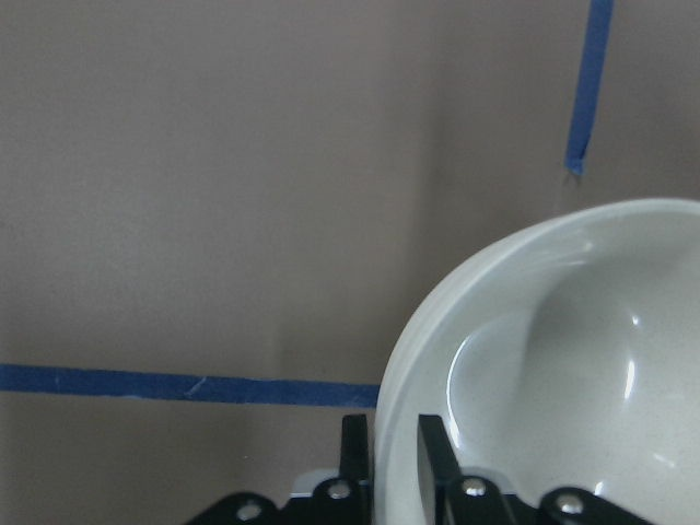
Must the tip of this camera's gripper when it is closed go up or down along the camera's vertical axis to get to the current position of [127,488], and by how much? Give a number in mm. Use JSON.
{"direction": "down", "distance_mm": 28}

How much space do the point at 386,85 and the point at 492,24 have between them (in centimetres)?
4.8

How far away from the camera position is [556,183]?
20.7cm

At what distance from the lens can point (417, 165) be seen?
7.73 inches

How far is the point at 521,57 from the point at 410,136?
5.4 cm

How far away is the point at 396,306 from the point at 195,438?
0.093 m

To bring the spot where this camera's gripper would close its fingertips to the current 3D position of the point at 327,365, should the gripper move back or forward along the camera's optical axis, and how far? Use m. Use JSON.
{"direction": "forward", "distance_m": 0.040}

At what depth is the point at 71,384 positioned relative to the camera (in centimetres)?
18.5

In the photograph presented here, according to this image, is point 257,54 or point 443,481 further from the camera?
point 257,54

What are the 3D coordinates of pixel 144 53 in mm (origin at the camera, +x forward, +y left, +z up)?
(176, 72, 73)

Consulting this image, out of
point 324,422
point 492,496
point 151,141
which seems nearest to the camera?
point 492,496

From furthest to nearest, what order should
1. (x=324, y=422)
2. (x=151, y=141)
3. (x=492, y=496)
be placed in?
(x=324, y=422) > (x=151, y=141) > (x=492, y=496)

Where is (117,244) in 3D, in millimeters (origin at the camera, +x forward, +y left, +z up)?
(181, 84, 7)

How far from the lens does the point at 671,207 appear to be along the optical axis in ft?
0.663

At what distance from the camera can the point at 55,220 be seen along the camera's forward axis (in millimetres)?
177

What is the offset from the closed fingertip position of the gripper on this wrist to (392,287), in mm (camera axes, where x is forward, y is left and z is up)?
(40, -3, 49)

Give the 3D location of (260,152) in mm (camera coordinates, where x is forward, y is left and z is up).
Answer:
(186, 34, 41)

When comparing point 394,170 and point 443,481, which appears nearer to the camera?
point 443,481

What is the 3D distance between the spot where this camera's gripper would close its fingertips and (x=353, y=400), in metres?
0.045

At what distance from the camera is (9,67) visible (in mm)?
169

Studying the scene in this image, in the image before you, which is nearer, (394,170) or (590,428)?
(394,170)

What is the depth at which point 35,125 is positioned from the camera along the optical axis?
0.172 metres

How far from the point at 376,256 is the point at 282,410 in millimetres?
71

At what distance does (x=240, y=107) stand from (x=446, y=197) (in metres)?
0.085

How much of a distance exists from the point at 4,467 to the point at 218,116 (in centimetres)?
15.0

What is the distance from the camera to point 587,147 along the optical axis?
0.207 m

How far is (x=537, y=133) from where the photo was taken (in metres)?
0.203
